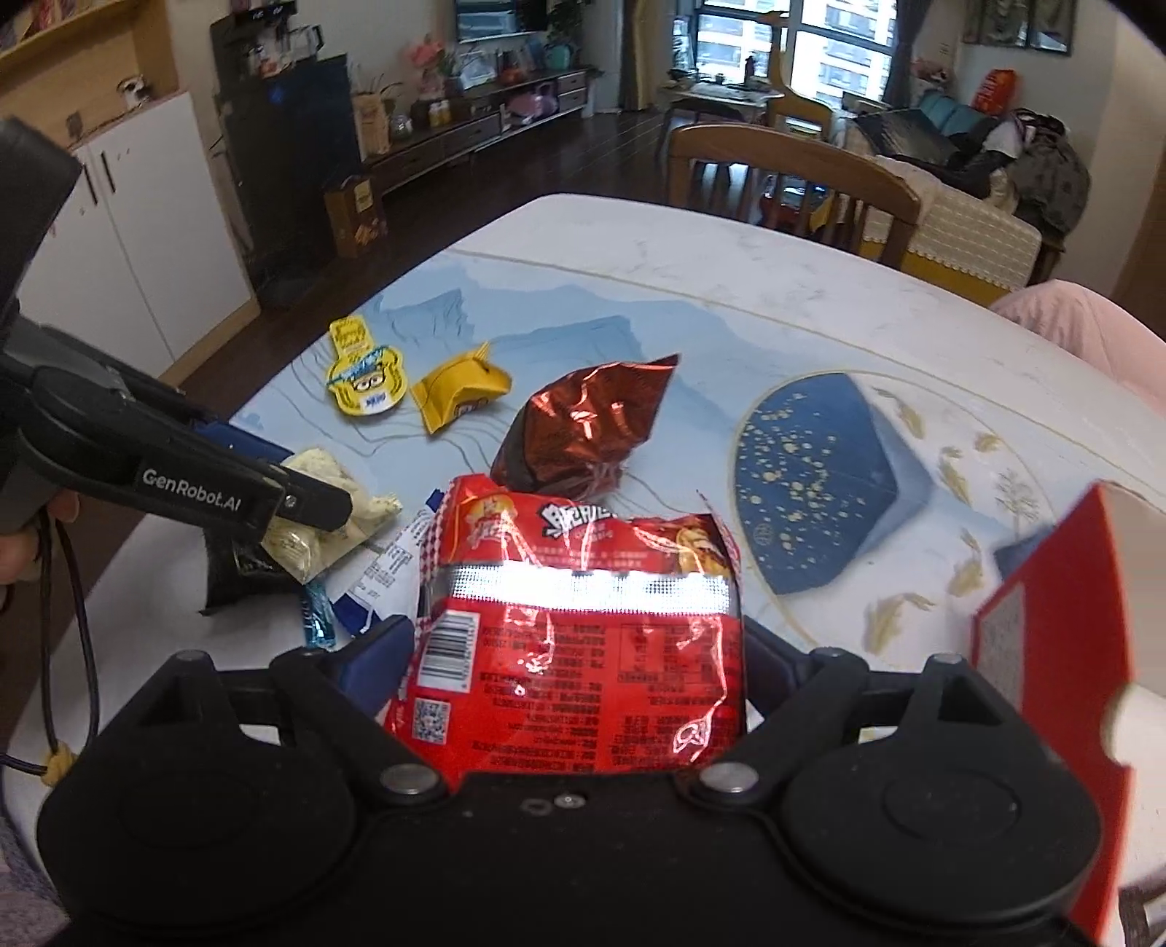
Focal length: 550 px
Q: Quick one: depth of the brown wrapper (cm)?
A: approx. 22cm
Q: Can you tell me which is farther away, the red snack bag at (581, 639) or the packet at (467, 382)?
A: the packet
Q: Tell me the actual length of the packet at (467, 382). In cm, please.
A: approx. 5cm
